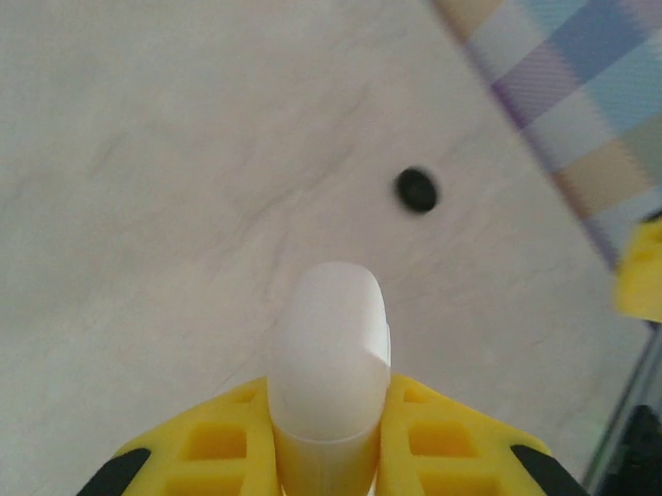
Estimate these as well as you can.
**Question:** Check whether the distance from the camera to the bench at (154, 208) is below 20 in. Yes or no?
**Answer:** Yes

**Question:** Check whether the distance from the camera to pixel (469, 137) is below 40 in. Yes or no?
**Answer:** Yes

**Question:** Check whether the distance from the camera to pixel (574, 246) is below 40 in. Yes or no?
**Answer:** Yes

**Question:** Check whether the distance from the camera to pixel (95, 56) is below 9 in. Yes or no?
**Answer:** No

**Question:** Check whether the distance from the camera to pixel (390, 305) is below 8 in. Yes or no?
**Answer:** No

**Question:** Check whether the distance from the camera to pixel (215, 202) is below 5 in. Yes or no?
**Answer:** No

